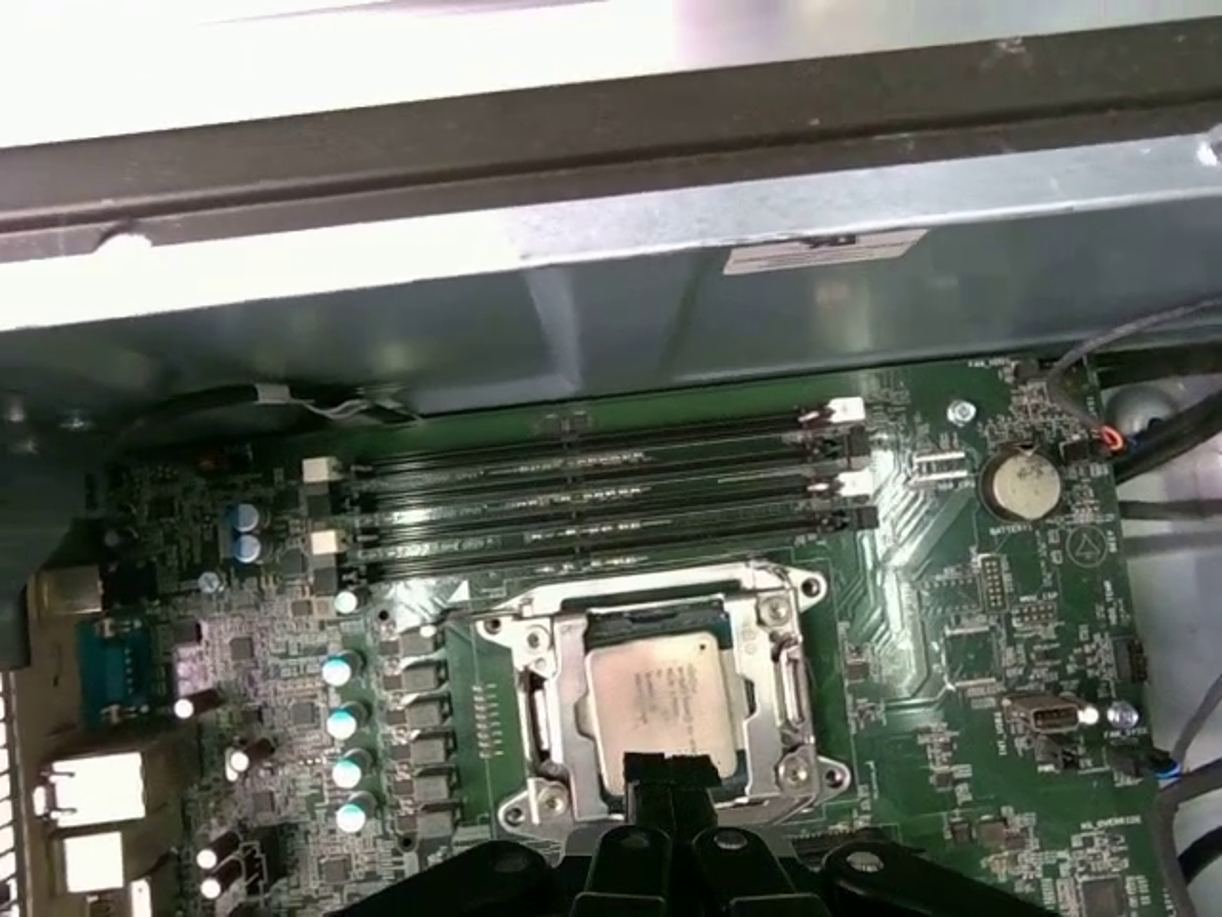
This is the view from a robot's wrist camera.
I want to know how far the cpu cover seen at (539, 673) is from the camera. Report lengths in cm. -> 21.9 cm
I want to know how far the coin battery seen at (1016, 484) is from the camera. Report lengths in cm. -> 22.0 cm
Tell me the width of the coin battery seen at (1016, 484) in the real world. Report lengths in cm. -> 2.3 cm
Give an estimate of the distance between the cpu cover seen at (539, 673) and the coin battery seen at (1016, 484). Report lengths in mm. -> 150 mm
